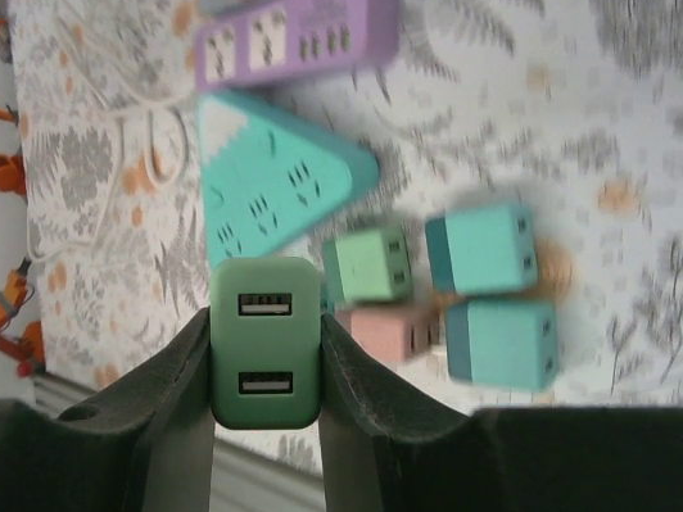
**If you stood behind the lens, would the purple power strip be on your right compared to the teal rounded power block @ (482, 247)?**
no

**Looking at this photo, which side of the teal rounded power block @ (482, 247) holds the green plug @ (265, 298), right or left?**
left

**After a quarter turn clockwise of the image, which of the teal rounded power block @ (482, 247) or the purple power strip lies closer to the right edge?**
the purple power strip

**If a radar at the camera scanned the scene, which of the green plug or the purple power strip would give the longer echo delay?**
the purple power strip

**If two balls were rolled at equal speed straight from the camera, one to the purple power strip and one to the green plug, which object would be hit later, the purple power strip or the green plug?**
the purple power strip

